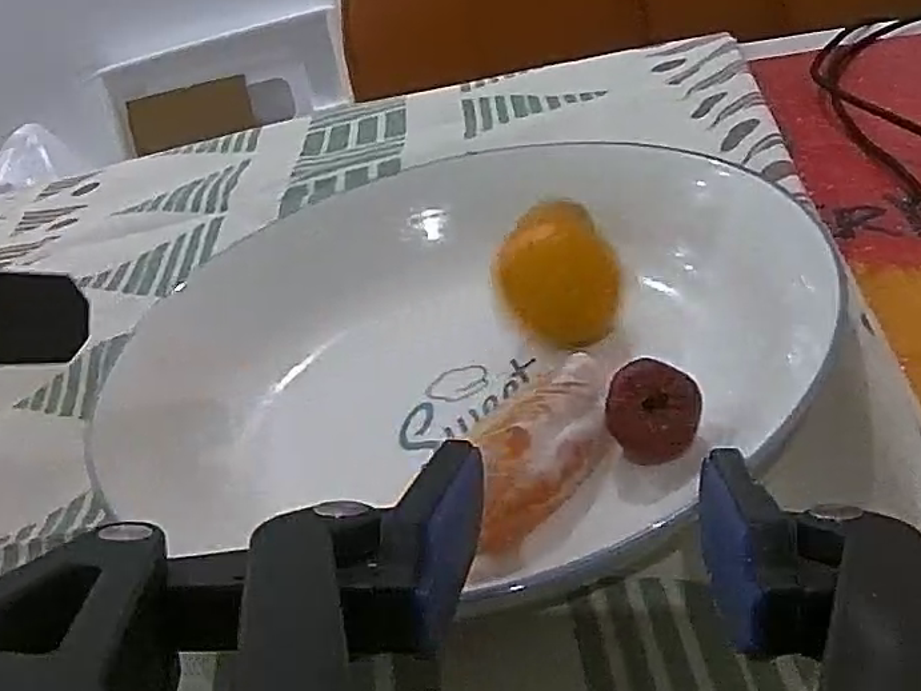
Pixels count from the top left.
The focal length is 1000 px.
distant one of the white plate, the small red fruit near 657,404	The white plate
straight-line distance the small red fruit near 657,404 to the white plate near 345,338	4.9 inches
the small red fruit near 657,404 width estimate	0.9 inches
